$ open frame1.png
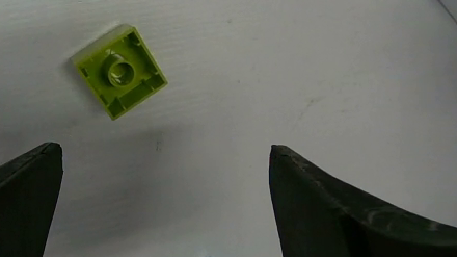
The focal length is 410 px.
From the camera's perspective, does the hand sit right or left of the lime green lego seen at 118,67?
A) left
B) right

B) right

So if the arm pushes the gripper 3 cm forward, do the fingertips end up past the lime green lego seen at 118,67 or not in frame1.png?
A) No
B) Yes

A) No

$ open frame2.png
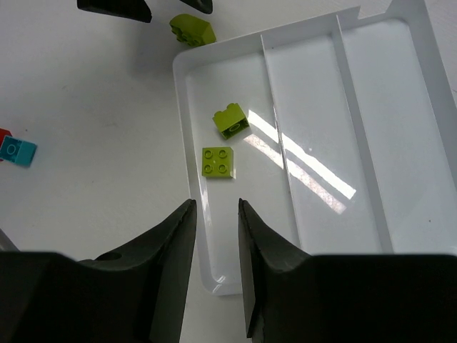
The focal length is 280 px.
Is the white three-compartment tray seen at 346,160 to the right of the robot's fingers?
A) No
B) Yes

B) Yes

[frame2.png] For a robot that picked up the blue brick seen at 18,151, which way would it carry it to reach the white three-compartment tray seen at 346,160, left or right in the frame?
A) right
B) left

A) right

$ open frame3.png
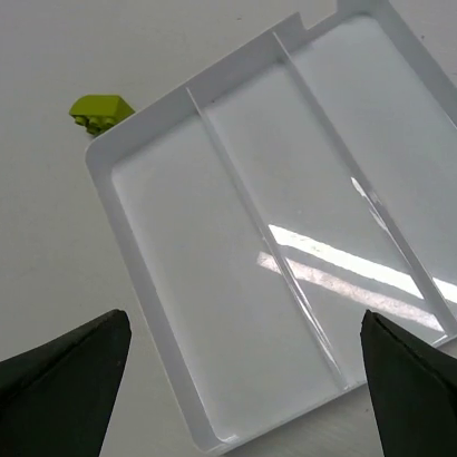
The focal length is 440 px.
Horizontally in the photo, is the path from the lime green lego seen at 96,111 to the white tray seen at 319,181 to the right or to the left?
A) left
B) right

B) right

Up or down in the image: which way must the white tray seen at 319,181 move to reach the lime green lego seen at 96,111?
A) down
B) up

B) up

